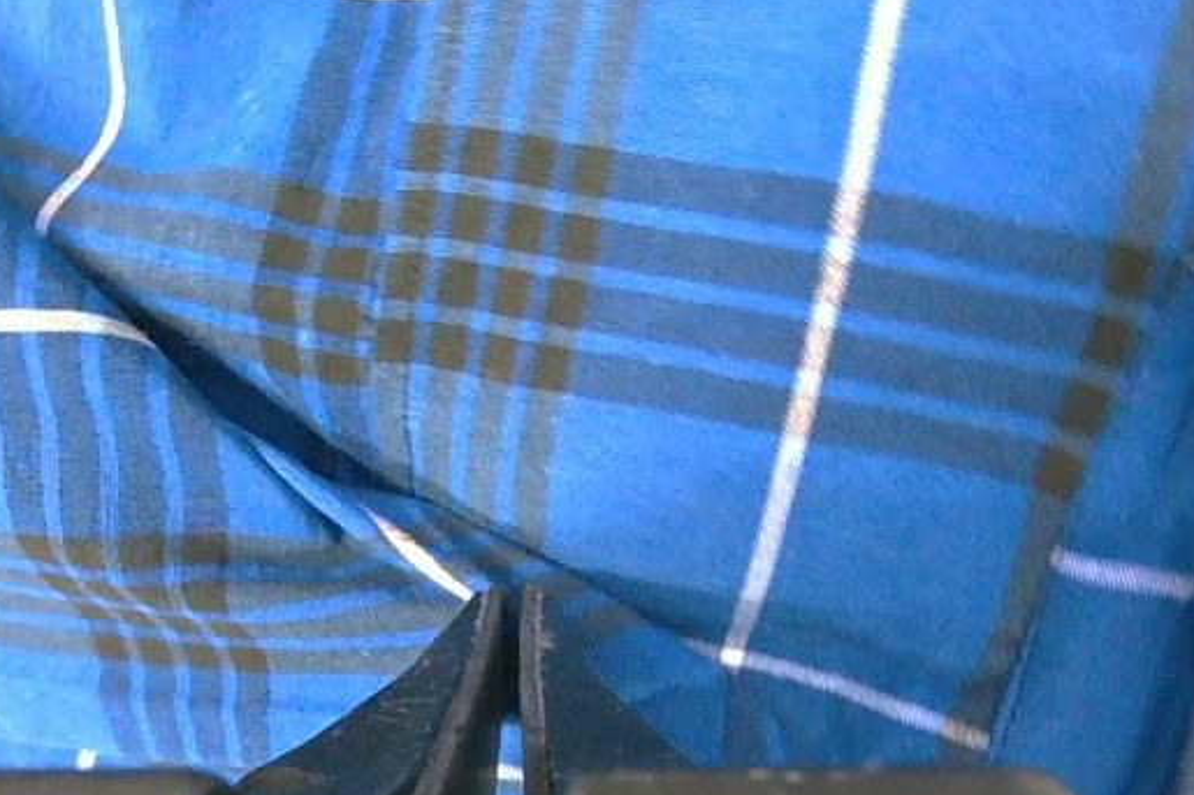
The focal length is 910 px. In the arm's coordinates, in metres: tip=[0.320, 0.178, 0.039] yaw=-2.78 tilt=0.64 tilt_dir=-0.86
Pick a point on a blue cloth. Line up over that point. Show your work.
Blue cloth: at (791, 309)
Going straight down, the gripper lands at: (516, 611)
Error right in the image ≈ 0.041 m
Error up in the image ≈ 0.049 m
Image right, in the arm's axes = (cos(yaw), sin(yaw)) = (cos(-2.78), sin(-2.78)) = (-0.935, -0.354)
Image up, in the arm's axes = (-sin(yaw), cos(yaw)) = (0.354, -0.935)
Move = error right × image right + error up × image up = 0.041 × (-0.935, -0.354) + 0.049 × (0.354, -0.935) = (-0.021, -0.060) m
Target = tip + move = (0.320, 0.178) + (-0.021, -0.060) = (0.299, 0.118) m
Distance to move = √((-0.021)² + (-0.060)²) = 0.064 m
Lined up to begin with (within 0.02 m)? 0.064 ≥ 0.02, so no
